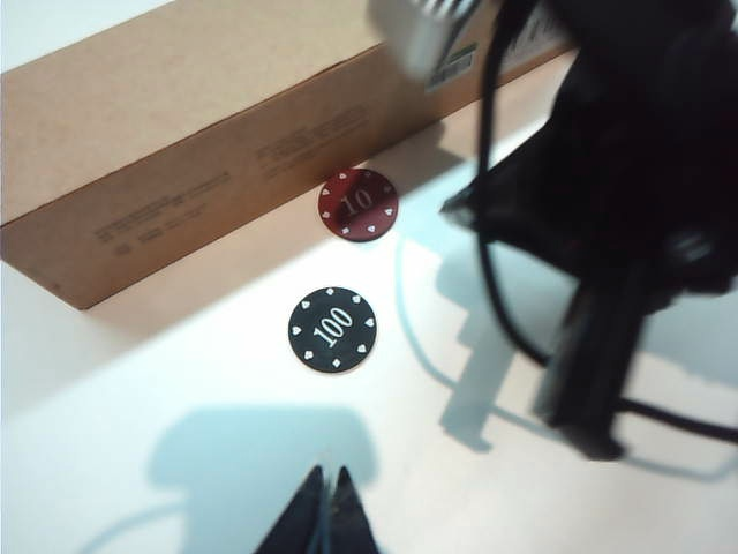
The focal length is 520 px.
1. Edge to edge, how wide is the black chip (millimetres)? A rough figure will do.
38
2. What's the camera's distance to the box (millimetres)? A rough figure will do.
186
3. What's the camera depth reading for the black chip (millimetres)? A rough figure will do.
226
